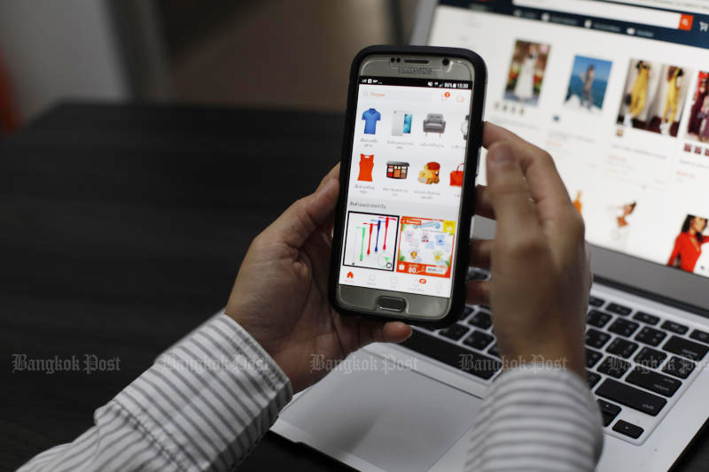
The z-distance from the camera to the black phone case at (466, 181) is 0.542 m.
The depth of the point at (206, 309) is 0.671 m.
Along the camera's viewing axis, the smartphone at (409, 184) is 0.556 m out.
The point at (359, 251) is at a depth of 0.563 m.
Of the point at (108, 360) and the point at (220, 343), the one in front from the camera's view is the point at (220, 343).
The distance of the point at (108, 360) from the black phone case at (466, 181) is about 0.246 m.
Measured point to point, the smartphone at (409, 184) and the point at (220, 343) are 0.131 m apart.
